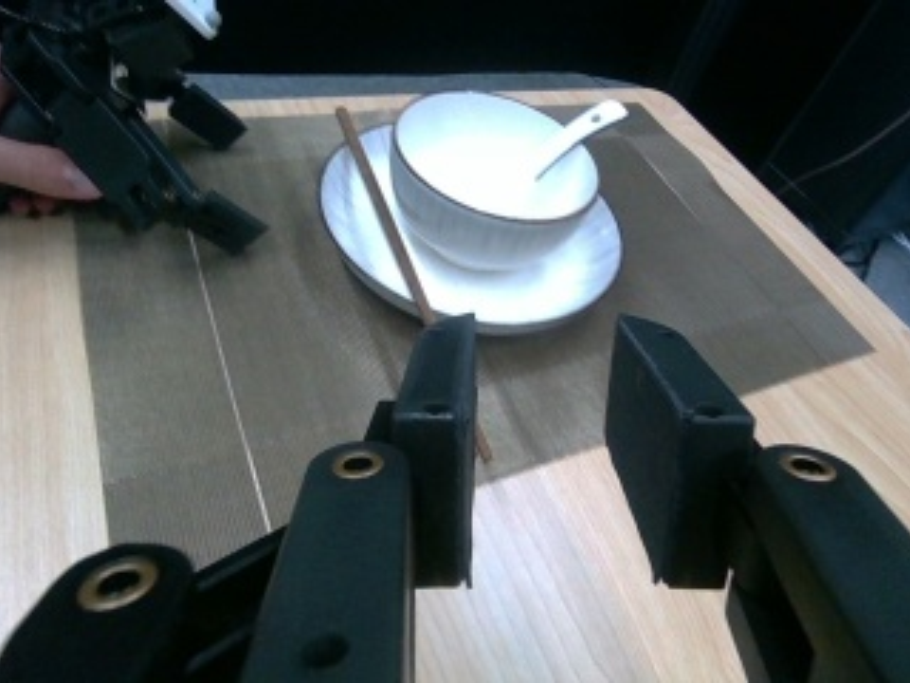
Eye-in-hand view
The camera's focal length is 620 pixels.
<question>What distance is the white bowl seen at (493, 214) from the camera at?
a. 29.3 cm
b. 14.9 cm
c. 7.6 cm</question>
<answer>a.</answer>
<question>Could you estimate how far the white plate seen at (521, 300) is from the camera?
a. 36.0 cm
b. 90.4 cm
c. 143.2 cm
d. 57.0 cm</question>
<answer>a.</answer>
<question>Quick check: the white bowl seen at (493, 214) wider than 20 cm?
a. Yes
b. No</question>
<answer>b.</answer>
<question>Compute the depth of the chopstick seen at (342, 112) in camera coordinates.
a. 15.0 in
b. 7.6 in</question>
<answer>a.</answer>
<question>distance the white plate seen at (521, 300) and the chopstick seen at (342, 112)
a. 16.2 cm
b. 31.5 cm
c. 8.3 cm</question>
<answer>a.</answer>
